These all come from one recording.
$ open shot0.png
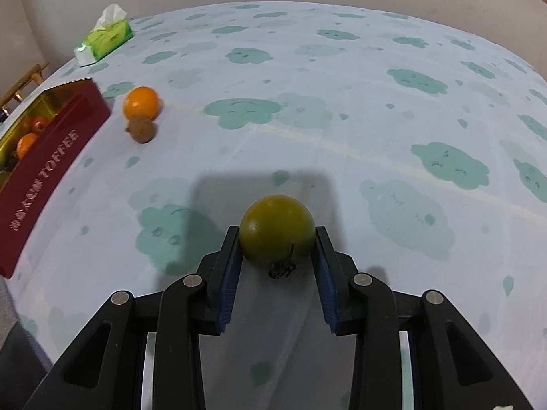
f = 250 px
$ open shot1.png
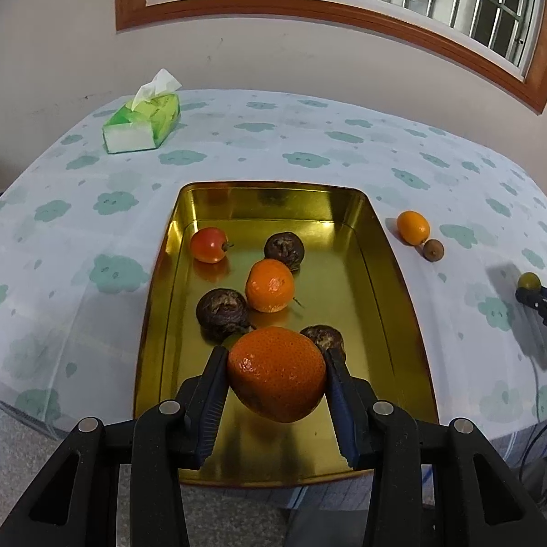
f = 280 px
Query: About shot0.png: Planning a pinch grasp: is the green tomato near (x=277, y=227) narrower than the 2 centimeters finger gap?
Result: no
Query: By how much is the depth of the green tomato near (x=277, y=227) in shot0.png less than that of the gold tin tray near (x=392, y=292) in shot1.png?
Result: 10.5 centimeters
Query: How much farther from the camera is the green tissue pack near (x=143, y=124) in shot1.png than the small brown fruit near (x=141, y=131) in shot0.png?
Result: 15.0 centimeters
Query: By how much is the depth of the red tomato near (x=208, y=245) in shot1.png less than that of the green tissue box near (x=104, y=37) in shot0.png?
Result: 16.5 centimeters
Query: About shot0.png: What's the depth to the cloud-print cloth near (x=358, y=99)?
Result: 20.7 centimeters
